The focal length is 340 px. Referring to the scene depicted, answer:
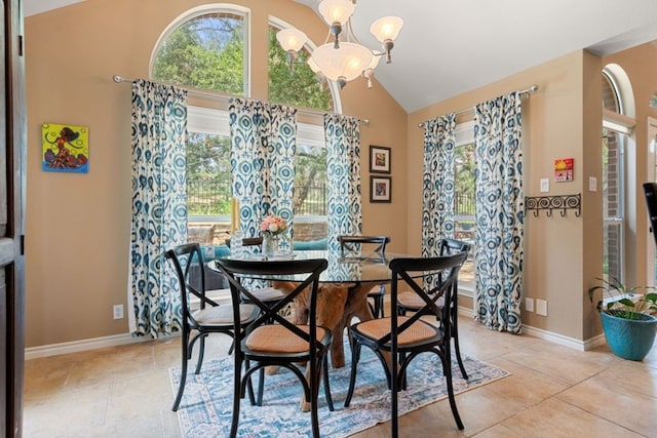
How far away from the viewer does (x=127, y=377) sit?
7.59ft

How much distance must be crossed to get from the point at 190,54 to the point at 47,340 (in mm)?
2773

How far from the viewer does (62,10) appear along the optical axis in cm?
269

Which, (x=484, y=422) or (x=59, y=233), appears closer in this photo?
(x=484, y=422)

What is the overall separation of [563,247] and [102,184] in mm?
3949

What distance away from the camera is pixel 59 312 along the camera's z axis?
2.71 m

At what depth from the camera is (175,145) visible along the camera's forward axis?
305cm

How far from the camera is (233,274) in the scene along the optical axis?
1.71 m

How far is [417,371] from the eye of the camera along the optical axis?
7.94 feet

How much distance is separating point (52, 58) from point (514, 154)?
13.0ft

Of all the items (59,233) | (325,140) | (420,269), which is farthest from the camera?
(325,140)

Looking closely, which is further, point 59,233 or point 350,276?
point 59,233

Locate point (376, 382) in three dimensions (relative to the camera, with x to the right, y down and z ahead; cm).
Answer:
(32, 108, 227)

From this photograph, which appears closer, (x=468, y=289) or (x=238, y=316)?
(x=238, y=316)

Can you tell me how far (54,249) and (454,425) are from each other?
3.08 meters

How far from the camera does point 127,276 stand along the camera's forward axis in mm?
2965

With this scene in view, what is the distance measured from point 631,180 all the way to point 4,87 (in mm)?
5119

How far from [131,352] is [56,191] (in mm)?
1407

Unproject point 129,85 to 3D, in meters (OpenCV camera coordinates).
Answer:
(-1.71, -1.15, 2.95)

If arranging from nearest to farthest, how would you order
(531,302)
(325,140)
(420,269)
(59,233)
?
(420,269)
(59,233)
(531,302)
(325,140)

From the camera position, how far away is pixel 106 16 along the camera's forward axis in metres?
2.86

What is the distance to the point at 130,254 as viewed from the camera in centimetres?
292

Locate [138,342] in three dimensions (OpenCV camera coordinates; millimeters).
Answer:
(-1650, 1067, 2963)
